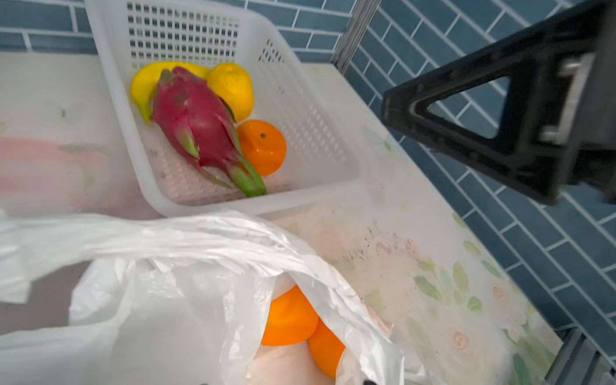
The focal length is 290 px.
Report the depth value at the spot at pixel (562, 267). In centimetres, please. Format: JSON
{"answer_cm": 55.9}

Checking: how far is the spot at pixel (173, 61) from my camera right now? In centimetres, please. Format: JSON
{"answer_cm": 46.9}

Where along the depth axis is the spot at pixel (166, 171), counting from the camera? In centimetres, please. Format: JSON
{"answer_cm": 37.4}

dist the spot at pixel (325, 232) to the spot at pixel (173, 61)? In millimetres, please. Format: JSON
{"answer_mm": 345}

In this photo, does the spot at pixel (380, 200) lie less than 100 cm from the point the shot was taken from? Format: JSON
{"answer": true}

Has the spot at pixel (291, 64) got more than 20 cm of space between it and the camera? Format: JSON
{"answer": true}

